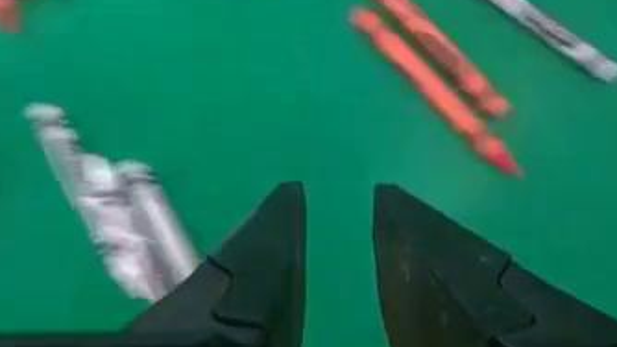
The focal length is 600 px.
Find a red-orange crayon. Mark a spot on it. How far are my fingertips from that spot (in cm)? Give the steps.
Where the fingertips would meet: pixel (341, 209), depth ≈ 11.0 cm
Red-orange crayon: pixel (398, 52), depth ≈ 25.3 cm
Forward = object depth − fingertip depth = 25.3 − 11.0 = 14.3 cm
Right of the fingertips ≈ 3.7 cm
Down from the fingertips ≈ -4.1 cm
Total distance = √(forward² + right² + down²) = √(14.3² + 3.7² + (-4.1)²) = 15.3 cm
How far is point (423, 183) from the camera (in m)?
0.248
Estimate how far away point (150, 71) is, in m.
0.264
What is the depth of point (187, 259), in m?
0.246
